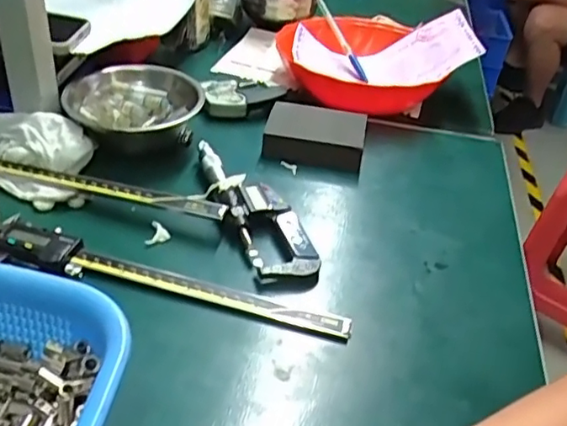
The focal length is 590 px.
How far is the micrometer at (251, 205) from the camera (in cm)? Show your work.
Edge pixels: (202, 139), (280, 276)
Real size ≈ 12.9 cm
Size in the image = √((280 − 202)² + (276 − 139)²) = 158 px
Distance from the camera = focal length × real size ÷ size in the image = 590 × 12.9 ÷ 158 = 48.2 cm
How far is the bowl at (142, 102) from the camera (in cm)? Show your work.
Edge pixels: (60, 98), (205, 98)
Real size ≈ 13.8 cm
Size in the image = 205 − 60 = 145 px
Distance from the camera = focal length × real size ÷ size in the image = 590 × 13.8 ÷ 145 = 56.2 cm
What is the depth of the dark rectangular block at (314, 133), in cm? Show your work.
Edge pixels: (264, 127), (364, 143)
Real size ≈ 10.0 cm
Size in the image = √((364 − 264)² + (143 − 127)²) = 101 px
Distance from the camera = focal length × real size ÷ size in the image = 590 × 10.0 ÷ 101 = 58.4 cm
